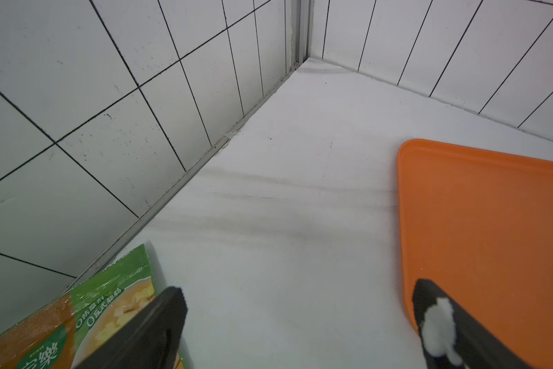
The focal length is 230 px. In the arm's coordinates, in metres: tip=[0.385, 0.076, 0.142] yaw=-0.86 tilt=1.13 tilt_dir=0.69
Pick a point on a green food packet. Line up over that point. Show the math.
Green food packet: at (88, 312)
Spot straight below the gripper: (277, 324)
Gap right in the image ≈ -0.169 m
Gap up in the image ≈ 0.009 m
Image right, in the arm's axes = (cos(yaw), sin(yaw)) = (cos(-0.86), sin(-0.86)) = (0.652, -0.758)
Image up, in the arm's axes = (-sin(yaw), cos(yaw)) = (0.758, 0.652)
Move = gap right × image right + gap up × image up = -0.169 × (0.652, -0.758) + 0.009 × (0.758, 0.652) = (-0.103, 0.134) m
Target = tip + move = (0.385, 0.076) + (-0.103, 0.134) = (0.282, 0.210) m
Length of the move = √((-0.103)² + 0.134²) = 0.169 m
Already lined up (within 0.02 m)? 0.169 ≥ 0.02, so no
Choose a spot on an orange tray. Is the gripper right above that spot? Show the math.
Orange tray: at (502, 212)
Spot straight below the gripper: (277, 324)
Gap right in the image ≈ 0.257 m
Gap up in the image ≈ 0.102 m
Image right, in the arm's axes = (cos(yaw), sin(yaw)) = (cos(-0.86), sin(-0.86)) = (0.652, -0.758)
Image up, in the arm's axes = (-sin(yaw), cos(yaw)) = (0.758, 0.652)
Move = gap right × image right + gap up × image up = 0.257 × (0.652, -0.758) + 0.102 × (0.758, 0.652) = (0.245, -0.128) m
Target = tip + move = (0.385, 0.076) + (0.245, -0.128) = (0.630, -0.052) m
Length of the move = √(0.245² + (-0.128)²) = 0.276 m
Lined up (within 0.02 m)? 0.276 ≥ 0.02, so no
